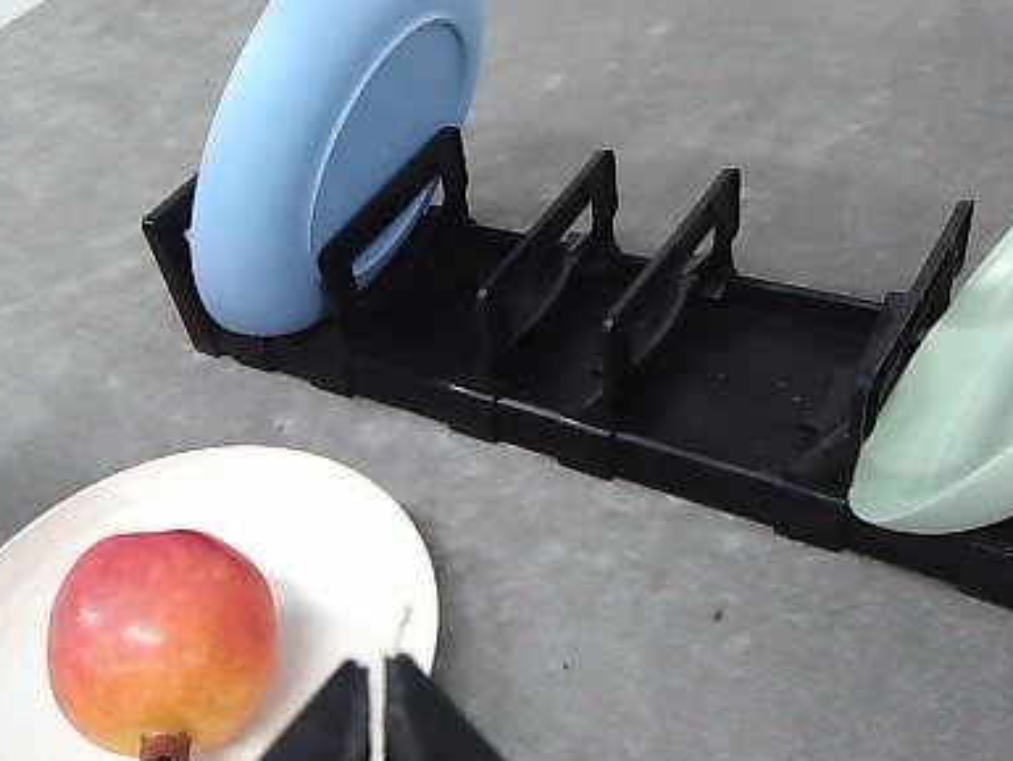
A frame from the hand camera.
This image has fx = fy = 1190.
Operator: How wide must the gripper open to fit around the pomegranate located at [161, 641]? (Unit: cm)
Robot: roughly 7.9 centimetres
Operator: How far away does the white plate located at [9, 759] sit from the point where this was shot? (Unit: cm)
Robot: roughly 42.6 centimetres
